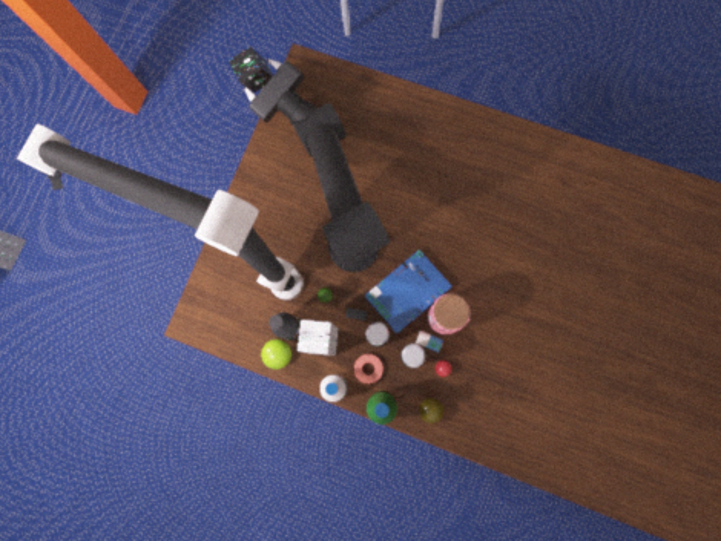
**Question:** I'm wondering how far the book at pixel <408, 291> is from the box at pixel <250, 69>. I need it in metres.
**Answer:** 0.69

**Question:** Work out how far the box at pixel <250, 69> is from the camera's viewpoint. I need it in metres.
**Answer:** 1.46

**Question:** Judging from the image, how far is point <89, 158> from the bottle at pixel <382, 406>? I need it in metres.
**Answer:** 0.75

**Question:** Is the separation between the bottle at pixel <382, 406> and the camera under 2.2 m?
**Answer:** Yes

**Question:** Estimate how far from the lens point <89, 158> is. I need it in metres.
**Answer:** 0.95

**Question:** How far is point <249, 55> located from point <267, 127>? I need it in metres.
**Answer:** 0.20

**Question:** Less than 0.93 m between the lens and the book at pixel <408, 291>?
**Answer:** No

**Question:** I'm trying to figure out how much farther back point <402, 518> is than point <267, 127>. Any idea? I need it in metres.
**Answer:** 0.59

